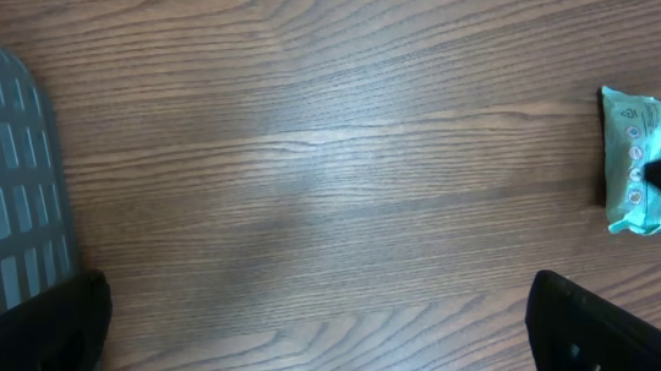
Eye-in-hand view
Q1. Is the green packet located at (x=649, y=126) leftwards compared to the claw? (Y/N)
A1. N.

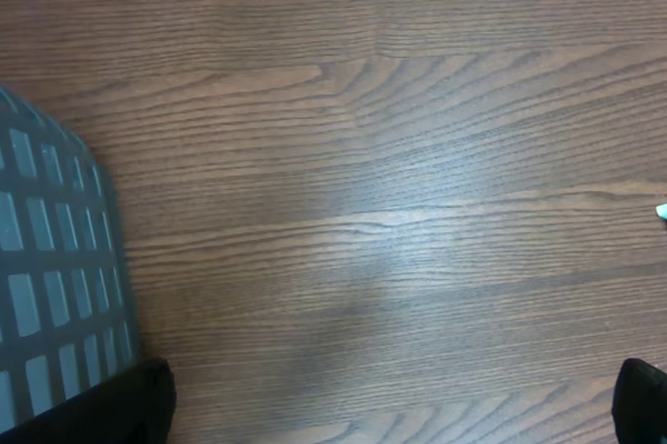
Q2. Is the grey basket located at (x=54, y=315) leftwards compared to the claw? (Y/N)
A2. Y.

